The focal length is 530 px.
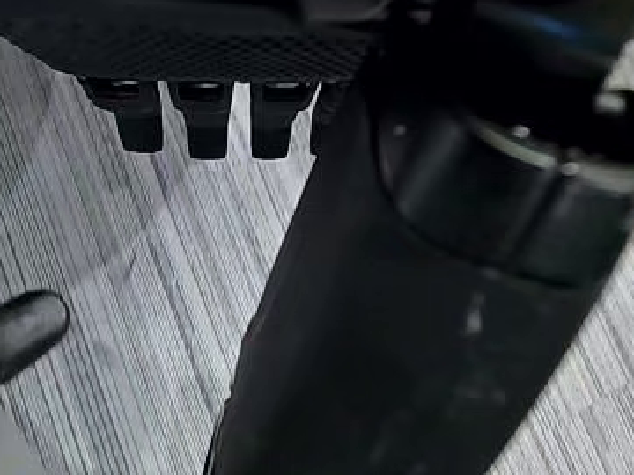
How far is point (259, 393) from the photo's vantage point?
0.231 feet

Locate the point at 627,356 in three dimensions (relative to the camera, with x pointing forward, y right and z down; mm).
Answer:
(886, 460, 178)

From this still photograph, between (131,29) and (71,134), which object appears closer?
(131,29)

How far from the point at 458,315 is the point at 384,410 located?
0.052ft

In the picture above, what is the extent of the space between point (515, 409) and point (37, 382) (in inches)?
24.51

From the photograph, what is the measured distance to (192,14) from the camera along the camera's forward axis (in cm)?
6.0

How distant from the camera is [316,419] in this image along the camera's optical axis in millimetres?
68

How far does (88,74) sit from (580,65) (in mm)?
70

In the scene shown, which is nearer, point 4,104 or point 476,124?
point 476,124

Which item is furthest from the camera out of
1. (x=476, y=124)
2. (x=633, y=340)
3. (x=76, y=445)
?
(x=633, y=340)

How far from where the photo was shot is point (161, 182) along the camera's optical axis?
662 millimetres

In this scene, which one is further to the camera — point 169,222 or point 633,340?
point 633,340

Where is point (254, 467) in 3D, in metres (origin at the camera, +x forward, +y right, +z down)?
(0.075, -0.009, 0.032)

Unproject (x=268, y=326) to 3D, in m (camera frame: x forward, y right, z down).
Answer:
(0.069, -0.006, 0.011)

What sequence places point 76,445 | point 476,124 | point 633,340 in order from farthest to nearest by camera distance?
1. point 633,340
2. point 76,445
3. point 476,124

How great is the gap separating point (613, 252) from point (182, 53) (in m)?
0.059

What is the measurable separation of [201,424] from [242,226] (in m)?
0.248

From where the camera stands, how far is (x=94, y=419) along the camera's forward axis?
1.920 ft

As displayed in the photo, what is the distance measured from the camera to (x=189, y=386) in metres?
0.629

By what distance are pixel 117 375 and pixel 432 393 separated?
60.8cm

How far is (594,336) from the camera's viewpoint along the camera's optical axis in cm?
86.9

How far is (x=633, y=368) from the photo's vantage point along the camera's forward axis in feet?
2.898

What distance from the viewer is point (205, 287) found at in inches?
25.90
